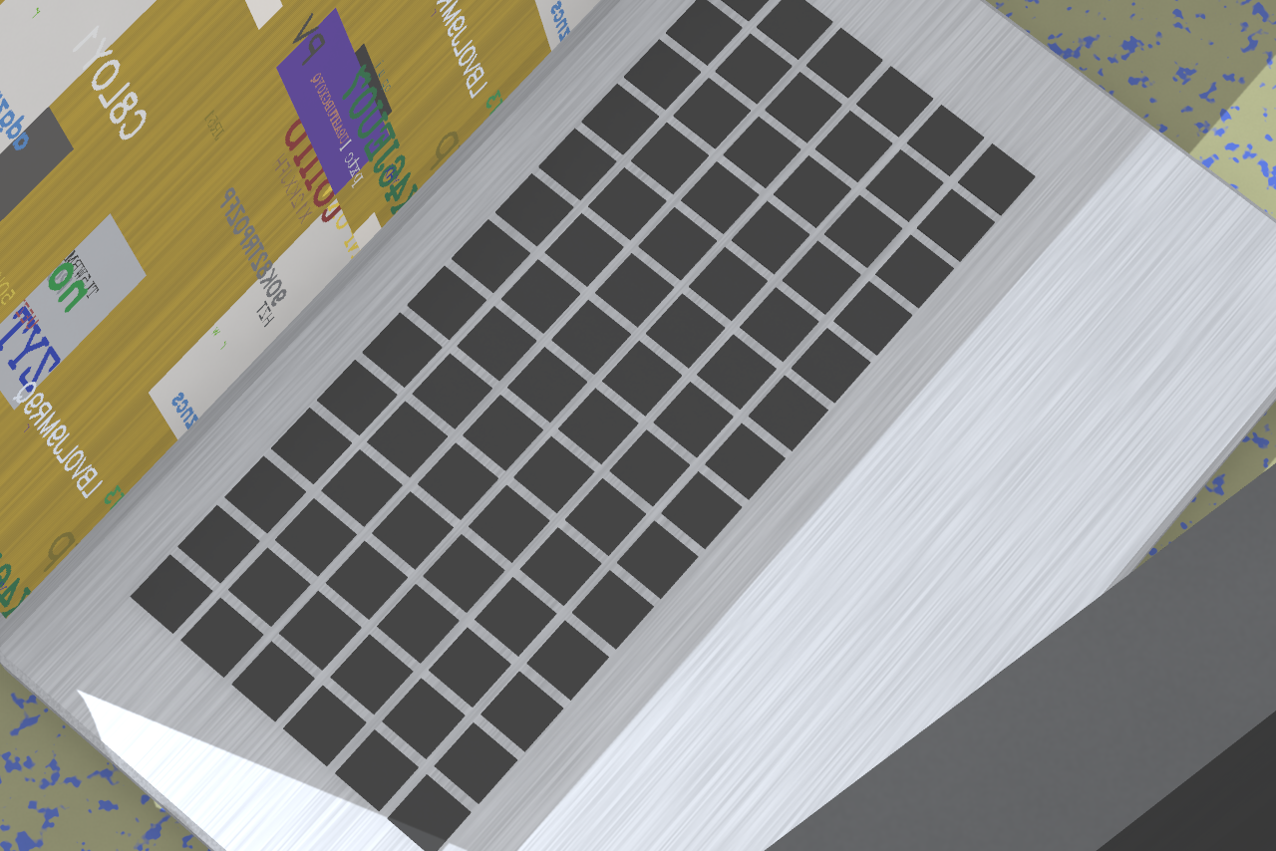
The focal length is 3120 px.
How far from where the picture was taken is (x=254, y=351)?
87.0cm

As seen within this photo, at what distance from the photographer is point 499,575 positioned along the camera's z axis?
861mm

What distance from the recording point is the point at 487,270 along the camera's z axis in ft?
2.923

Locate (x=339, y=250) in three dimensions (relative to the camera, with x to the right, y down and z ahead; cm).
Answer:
(-8.4, -4.9, 87.6)

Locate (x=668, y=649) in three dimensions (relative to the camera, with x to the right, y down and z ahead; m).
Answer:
(0.008, 0.062, 0.856)

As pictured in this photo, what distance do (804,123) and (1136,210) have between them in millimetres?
99

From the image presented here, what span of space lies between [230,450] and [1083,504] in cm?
23.9

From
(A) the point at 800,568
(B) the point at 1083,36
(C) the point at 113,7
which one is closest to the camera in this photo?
(C) the point at 113,7

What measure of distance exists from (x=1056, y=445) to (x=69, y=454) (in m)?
0.274

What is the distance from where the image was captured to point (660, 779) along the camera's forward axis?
2.769 ft

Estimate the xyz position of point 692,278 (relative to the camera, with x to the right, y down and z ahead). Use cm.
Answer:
(1.6, -4.2, 89.2)

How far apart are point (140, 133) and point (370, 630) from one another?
0.528 feet

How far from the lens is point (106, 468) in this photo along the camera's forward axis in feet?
2.770

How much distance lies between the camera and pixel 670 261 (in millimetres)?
893

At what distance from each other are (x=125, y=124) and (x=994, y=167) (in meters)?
0.268

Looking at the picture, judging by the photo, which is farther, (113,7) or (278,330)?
(278,330)

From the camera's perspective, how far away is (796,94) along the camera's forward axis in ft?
2.989

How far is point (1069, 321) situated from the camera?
890mm

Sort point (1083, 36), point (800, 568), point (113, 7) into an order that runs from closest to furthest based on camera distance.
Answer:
1. point (113, 7)
2. point (800, 568)
3. point (1083, 36)

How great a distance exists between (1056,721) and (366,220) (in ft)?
1.909

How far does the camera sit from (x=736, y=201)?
2.951 feet

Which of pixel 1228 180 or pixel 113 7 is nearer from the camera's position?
pixel 113 7

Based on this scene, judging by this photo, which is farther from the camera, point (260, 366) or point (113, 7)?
point (260, 366)
